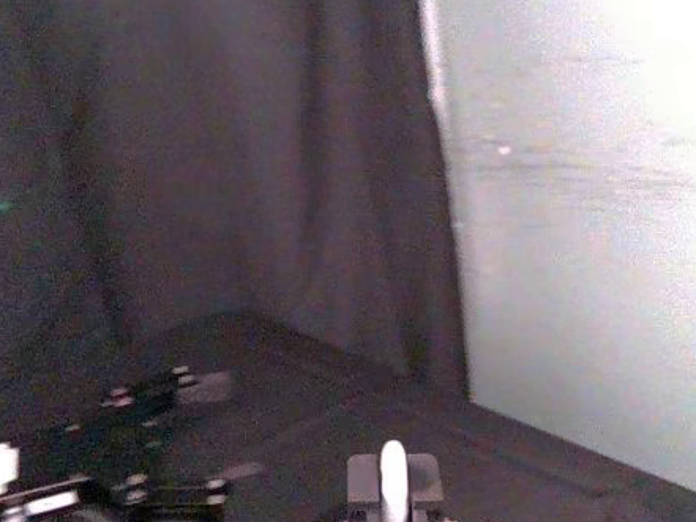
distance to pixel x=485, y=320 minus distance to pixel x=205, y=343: 0.150m
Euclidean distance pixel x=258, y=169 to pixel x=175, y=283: 0.190m
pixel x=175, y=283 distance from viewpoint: 0.843m
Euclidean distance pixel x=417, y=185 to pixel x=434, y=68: 0.164m
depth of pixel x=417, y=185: 0.881m
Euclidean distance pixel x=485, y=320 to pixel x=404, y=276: 0.141m
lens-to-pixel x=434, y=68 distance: 0.859m
